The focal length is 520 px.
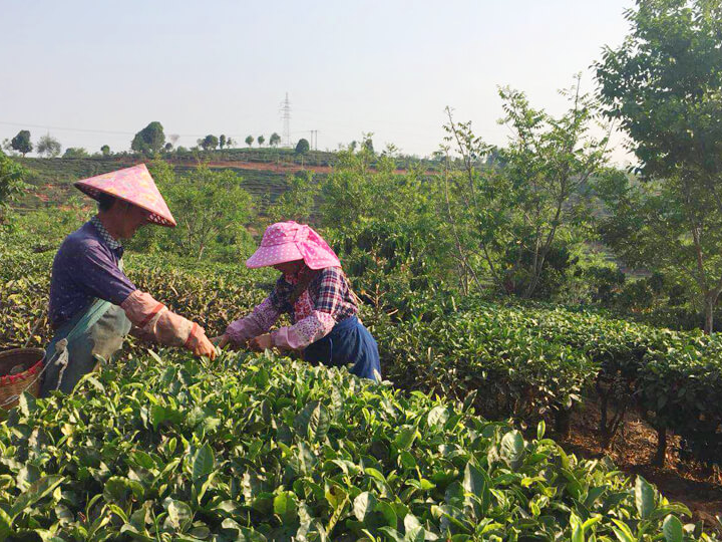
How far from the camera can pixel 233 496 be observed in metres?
1.32

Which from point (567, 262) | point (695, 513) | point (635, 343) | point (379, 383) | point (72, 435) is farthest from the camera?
point (567, 262)

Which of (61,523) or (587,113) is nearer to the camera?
(61,523)

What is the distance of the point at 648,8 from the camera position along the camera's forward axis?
807 centimetres

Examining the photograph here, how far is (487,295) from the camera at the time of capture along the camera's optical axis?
8769mm

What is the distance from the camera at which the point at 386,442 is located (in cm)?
163

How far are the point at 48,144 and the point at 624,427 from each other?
287 ft

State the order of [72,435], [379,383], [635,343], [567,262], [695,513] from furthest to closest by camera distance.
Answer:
1. [567,262]
2. [635,343]
3. [695,513]
4. [379,383]
5. [72,435]

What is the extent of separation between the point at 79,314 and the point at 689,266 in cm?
1120

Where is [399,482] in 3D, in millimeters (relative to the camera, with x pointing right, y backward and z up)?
(104, -1417, -572)

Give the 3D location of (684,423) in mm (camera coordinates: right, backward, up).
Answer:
(2370, -3944, -1116)

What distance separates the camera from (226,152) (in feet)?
251

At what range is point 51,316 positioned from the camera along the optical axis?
2.45 m

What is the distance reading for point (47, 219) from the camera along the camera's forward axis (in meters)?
21.0

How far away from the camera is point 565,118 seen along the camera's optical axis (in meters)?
8.74

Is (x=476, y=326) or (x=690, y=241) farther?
(x=690, y=241)

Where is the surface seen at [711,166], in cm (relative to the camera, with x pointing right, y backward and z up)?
(511, -787, 153)

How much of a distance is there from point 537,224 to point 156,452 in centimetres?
843

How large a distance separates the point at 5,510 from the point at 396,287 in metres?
4.67

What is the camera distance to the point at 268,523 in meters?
1.26

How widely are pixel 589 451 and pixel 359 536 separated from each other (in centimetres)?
392

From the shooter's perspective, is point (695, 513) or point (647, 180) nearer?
point (695, 513)

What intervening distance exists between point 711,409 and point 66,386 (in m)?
4.04
